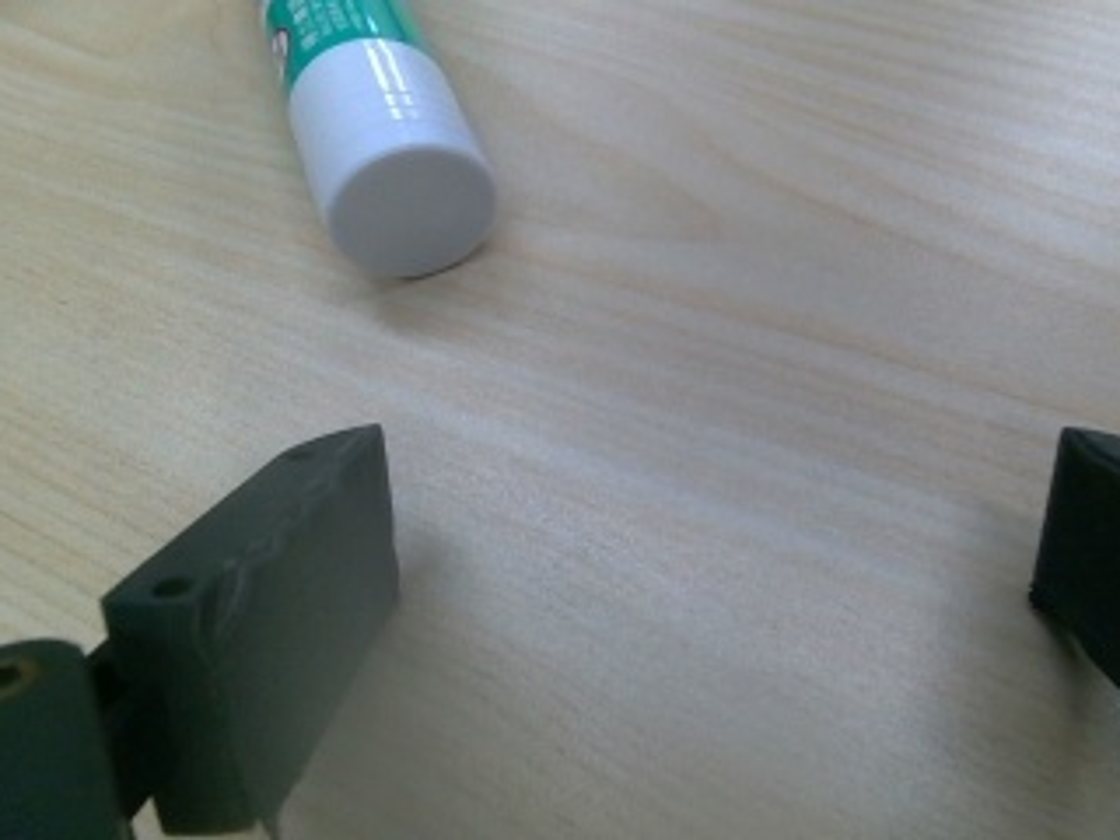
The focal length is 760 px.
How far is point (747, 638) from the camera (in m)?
0.10
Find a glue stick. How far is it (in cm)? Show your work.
Position in the image: (386, 141)
Edges: (298, 153), (454, 101)
Apparent size = √((454 - 298)² + (153 - 101)²) = 164 px
Real size ≈ 2.4 cm
Depth = focal length × real size / apparent size = 760 × 2.4 / 164 = 11.1 cm
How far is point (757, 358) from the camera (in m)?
0.12
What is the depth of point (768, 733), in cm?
9.4
